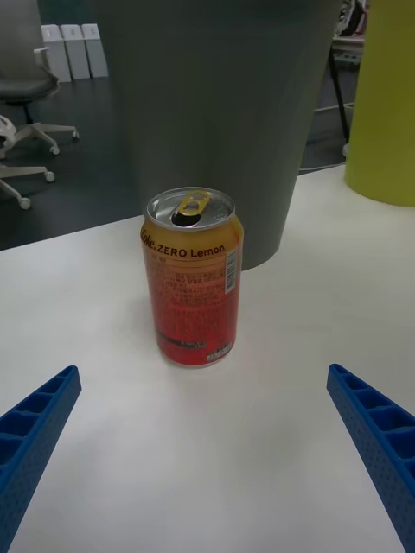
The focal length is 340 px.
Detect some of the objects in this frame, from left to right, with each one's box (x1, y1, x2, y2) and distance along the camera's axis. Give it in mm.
1. gray office chair: [0, 48, 79, 158], 2390 mm
2. white trash bin: [42, 24, 71, 82], 4423 mm
3. white trash bin: [61, 24, 90, 79], 4494 mm
4. white trash bin: [81, 23, 108, 78], 4788 mm
5. dark gray bin: [97, 0, 340, 269], 239 mm
6. red soda can: [141, 188, 244, 366], 195 mm
7. yellow-green bin: [346, 0, 415, 207], 460 mm

